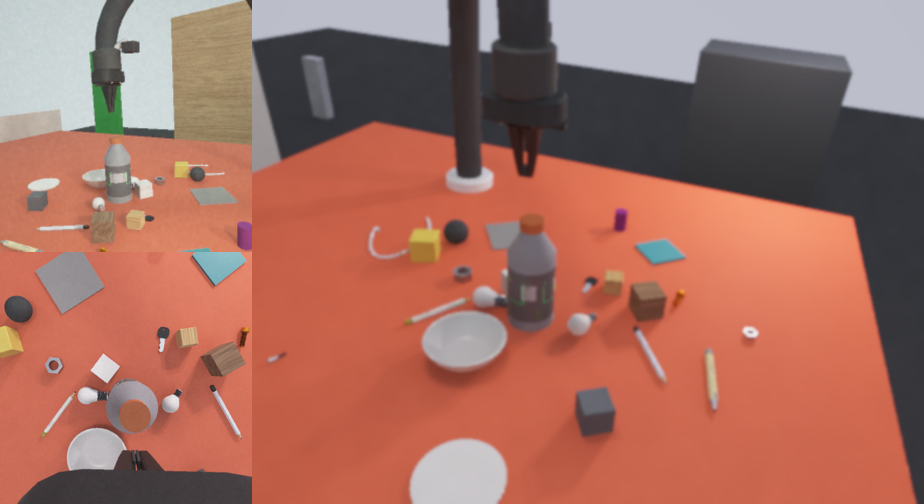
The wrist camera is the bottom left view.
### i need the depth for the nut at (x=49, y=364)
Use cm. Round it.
32 cm, roughly.

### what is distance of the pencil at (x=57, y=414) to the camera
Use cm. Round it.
About 33 cm from the camera.

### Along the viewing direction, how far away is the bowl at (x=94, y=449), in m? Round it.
About 0.33 m.

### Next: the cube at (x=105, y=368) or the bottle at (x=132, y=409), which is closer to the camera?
Pretty sure it's the bottle.

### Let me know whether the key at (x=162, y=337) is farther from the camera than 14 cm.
Yep.

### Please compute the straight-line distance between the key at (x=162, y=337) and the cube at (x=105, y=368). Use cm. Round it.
It's about 11 cm.

